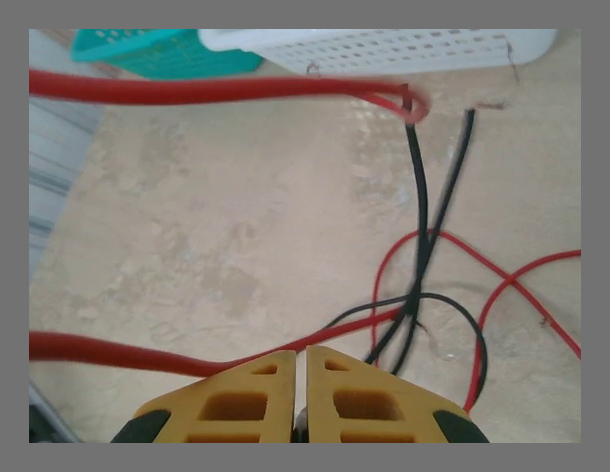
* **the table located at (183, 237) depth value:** 16 inches.
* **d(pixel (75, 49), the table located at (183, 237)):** 11 inches.
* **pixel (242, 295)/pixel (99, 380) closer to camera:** Pixel (242, 295).
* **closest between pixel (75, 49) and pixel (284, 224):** Pixel (284, 224).
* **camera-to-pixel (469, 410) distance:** 8 inches.
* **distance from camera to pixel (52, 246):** 22 inches.
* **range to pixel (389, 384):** 3 inches.
